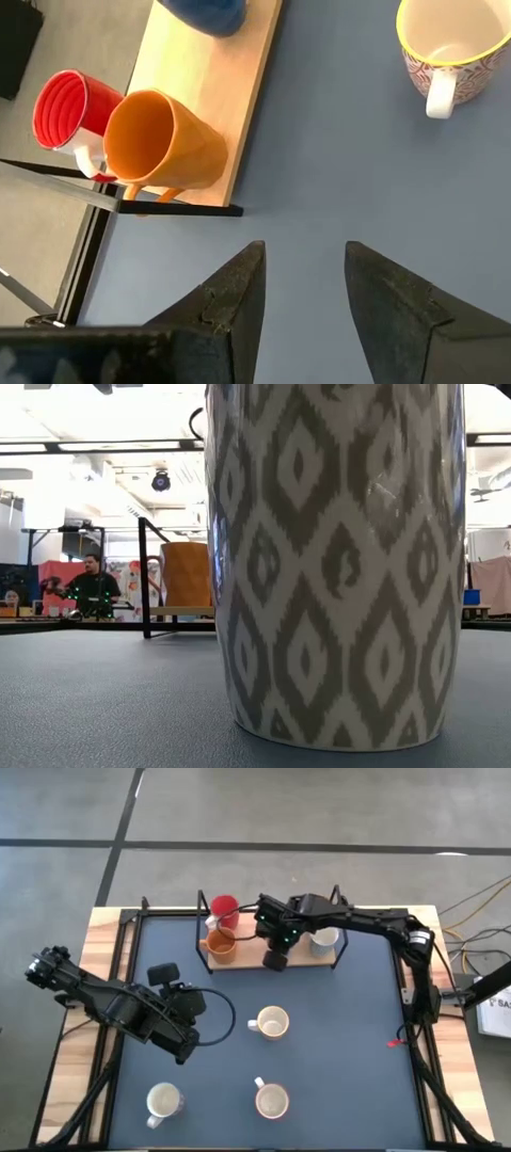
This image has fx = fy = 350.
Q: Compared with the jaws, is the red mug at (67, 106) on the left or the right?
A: The red mug at (67, 106)? left.
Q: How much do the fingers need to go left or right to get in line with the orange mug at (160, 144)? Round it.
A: Around 0.13 m to the left.
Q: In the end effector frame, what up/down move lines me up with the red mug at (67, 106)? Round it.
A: 0.02 m up relative to the gripper axis.
